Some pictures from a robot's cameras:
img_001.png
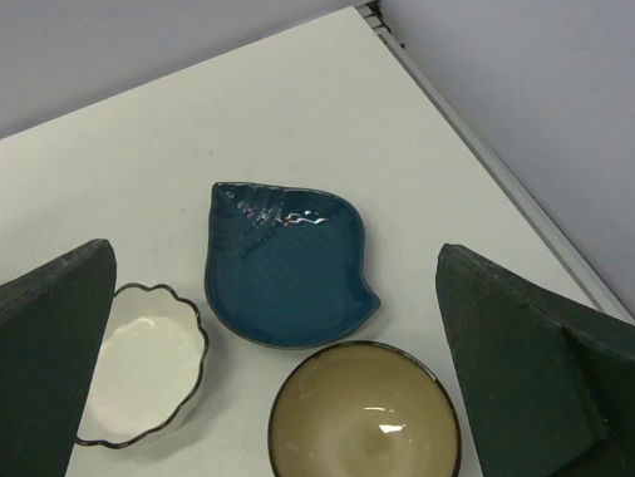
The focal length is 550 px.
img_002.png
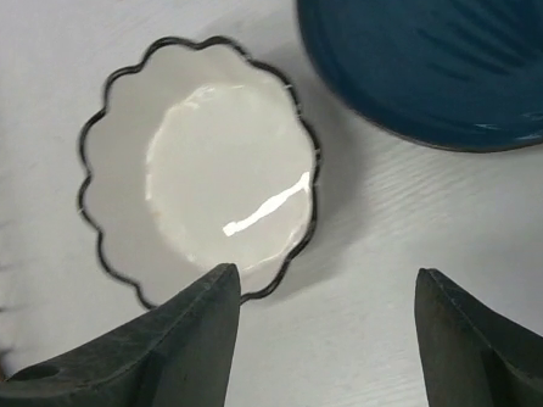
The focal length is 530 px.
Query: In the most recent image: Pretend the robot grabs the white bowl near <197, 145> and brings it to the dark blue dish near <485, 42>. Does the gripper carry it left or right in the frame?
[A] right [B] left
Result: A
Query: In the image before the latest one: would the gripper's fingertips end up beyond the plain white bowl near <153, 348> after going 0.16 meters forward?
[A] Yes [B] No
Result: A
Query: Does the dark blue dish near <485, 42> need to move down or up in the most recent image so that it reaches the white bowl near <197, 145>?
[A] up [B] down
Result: B
